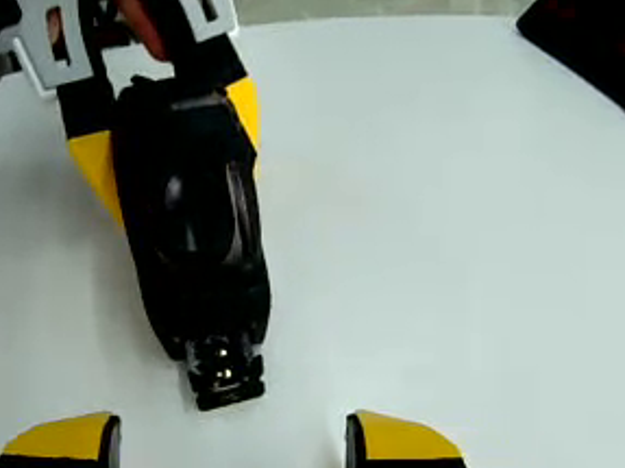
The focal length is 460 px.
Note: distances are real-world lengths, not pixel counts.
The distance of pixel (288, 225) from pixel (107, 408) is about 121 mm.
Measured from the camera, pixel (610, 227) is 234 mm away.
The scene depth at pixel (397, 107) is 321 mm.
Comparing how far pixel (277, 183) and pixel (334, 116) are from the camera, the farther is pixel (334, 116).
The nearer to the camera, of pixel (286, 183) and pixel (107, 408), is pixel (107, 408).
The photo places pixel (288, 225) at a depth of 227 mm.
